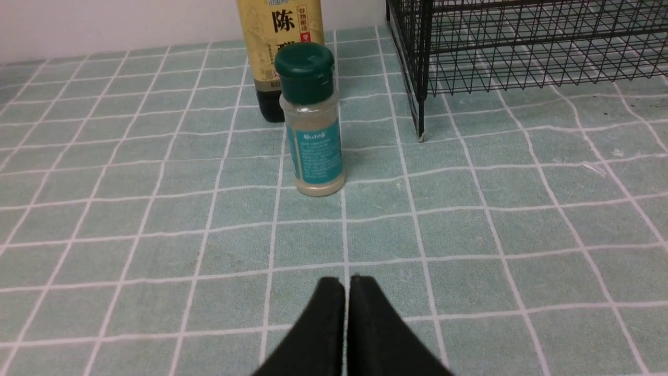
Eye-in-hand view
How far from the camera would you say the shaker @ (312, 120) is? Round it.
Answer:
Roughly 30 cm from the viewpoint.
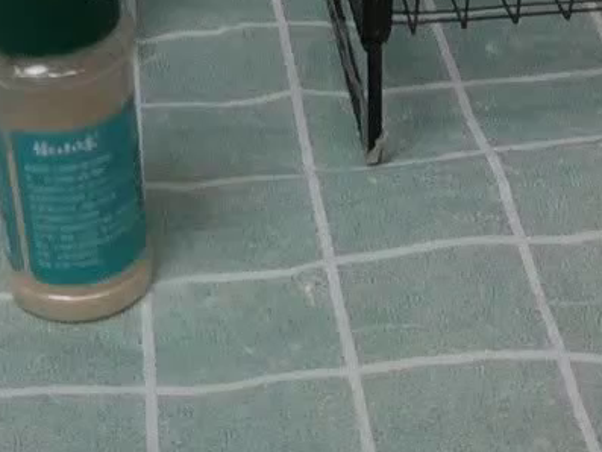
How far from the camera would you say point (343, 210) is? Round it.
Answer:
Roughly 37 cm from the viewpoint.
